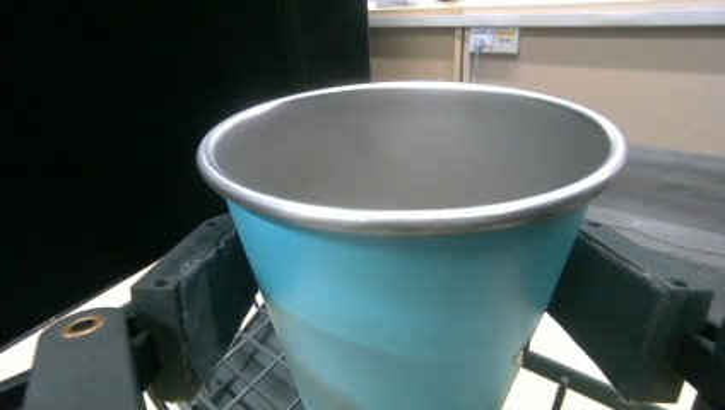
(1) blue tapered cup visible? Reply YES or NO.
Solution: YES.
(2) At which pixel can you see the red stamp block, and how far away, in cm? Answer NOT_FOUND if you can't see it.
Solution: NOT_FOUND
